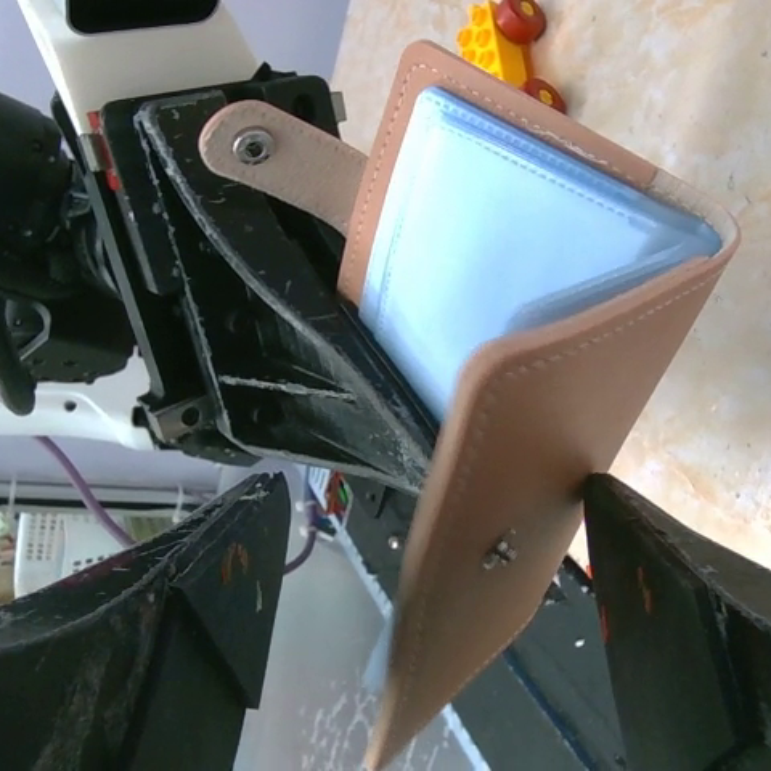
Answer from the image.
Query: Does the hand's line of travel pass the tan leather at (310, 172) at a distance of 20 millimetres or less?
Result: No.
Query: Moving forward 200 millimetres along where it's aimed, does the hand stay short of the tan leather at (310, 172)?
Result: No.
